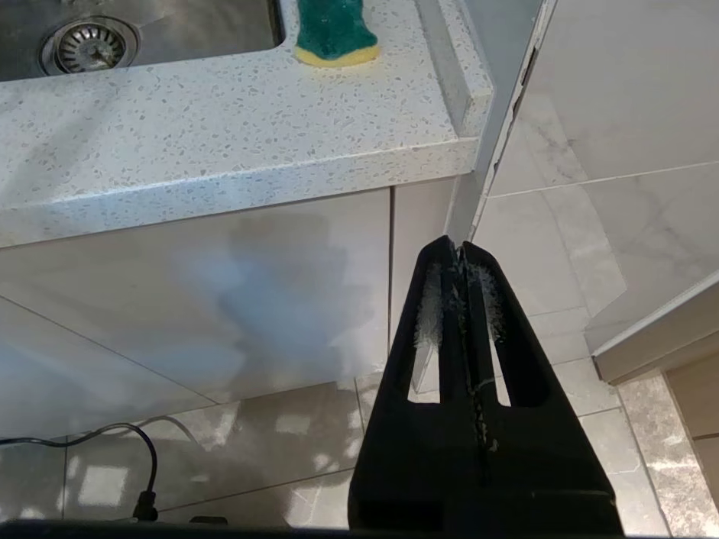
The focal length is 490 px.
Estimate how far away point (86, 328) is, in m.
0.50
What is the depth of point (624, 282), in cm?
58.3
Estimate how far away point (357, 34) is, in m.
0.31
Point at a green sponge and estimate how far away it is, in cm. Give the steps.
Location: (335, 43)
Edges: (299, 33), (373, 33)
Apparent span = 373 − 299 = 74 px
Physical span ≈ 4.7 cm
Distance from the camera = focal length × physical span ÷ apparent span = 490 × 4.7 ÷ 74 = 31.1 cm
